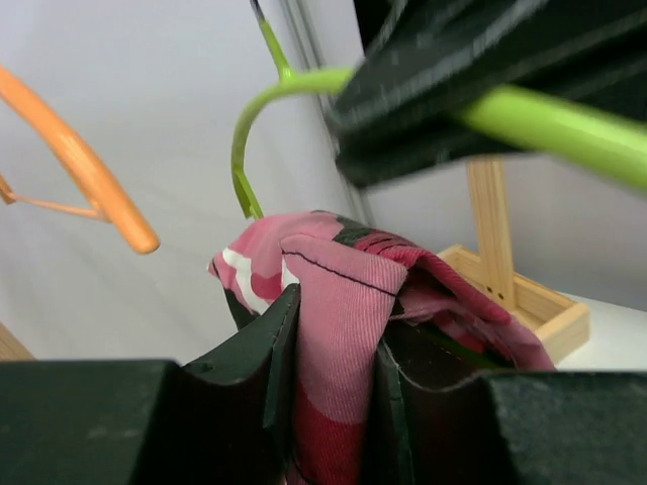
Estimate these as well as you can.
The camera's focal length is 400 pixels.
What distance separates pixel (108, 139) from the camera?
54.6 cm.
